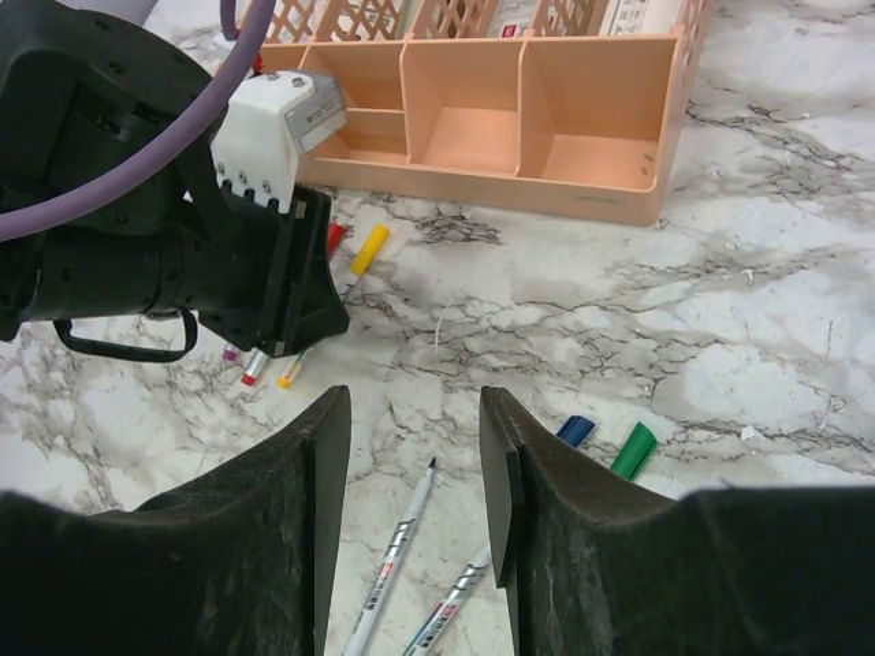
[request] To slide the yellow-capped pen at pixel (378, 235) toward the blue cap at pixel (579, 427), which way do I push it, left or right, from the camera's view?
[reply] right
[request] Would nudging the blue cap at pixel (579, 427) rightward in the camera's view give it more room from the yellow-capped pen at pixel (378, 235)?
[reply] yes
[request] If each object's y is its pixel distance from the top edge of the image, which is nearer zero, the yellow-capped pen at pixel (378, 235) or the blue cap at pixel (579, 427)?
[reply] the yellow-capped pen
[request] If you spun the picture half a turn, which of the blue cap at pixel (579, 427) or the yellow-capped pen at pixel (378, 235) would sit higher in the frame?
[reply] the blue cap
